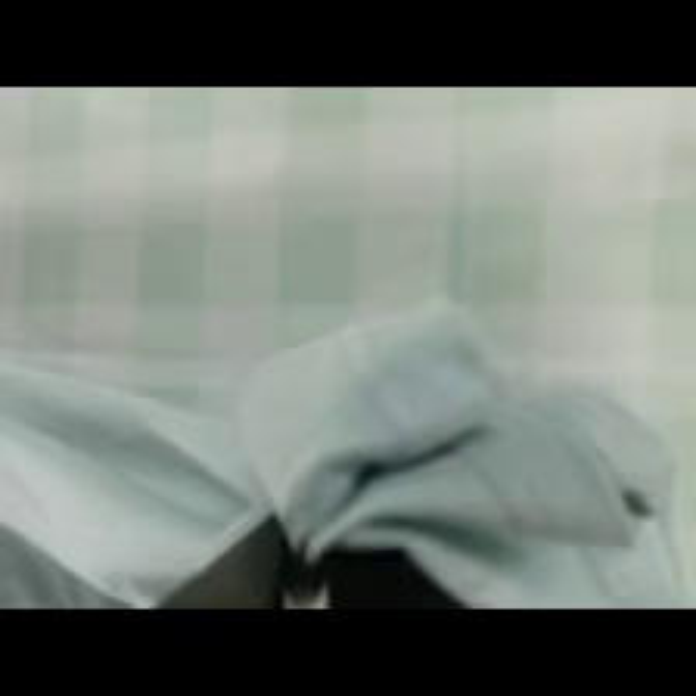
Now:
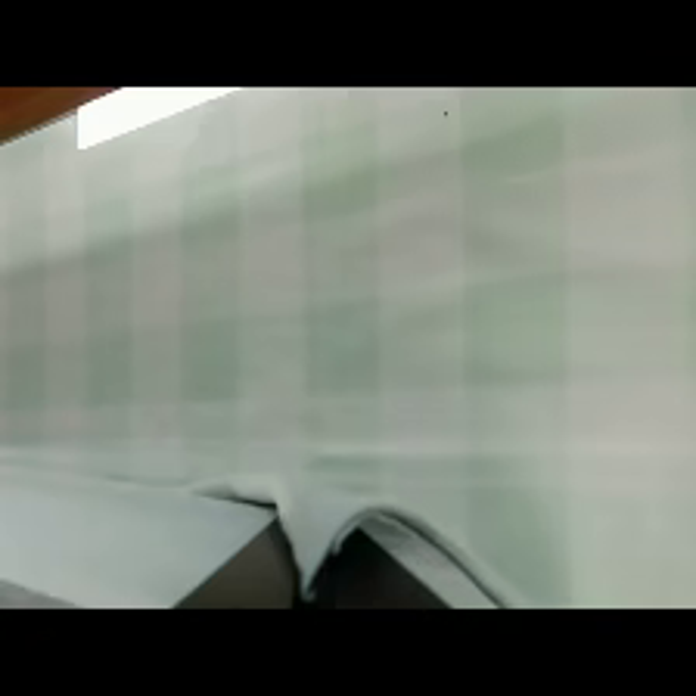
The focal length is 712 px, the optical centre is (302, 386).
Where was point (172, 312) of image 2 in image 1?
[265, 203]
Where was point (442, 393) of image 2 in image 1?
[613, 310]
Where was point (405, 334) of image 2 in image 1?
[572, 245]
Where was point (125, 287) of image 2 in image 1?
[201, 171]
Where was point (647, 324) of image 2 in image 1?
out of view
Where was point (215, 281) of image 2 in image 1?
[328, 172]
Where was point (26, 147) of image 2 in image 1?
out of view
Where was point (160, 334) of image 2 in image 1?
[246, 227]
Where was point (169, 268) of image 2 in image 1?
[264, 153]
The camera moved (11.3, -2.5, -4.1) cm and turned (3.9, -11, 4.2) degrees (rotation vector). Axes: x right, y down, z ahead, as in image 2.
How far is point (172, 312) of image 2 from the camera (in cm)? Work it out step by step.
Same point in image 1: (265, 203)
Lens distortion: small
With the camera's turn undone = (265, 203) rotated by (-3.9, 11, -4.2) degrees = (390, 251)
Shift in x = 390 - 172 = 218 px
Pixels from centre = 390 - 302 = 88 px
Depth = (focal length * move right - pixels from centre * move ahead) / shift = (712 * 11.3 - 88 * (-4.1)) / 218 = (8045.6 - (-360.8)) / 218 = 8406.4 / 218 = 38.6 cm
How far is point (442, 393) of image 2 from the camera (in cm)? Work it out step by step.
Same point in image 1: (613, 310)
Lens distortion: small
With the camera's turn undone = (613, 310) rotated by (-3.9, 11, -4.2) degrees = (785, 323)
Shift in x = 785 - 442 = 343 px
Pixels from centre = 785 - 302 = 483 px
Depth = (focal length * move right - pixels from centre * move ahead) / shift = (712 * 11.3 - 483 * (-4.1)) / 343 = (8045.6 - (-1980.3)) / 343 = 10025.9 / 343 = 29.2 cm
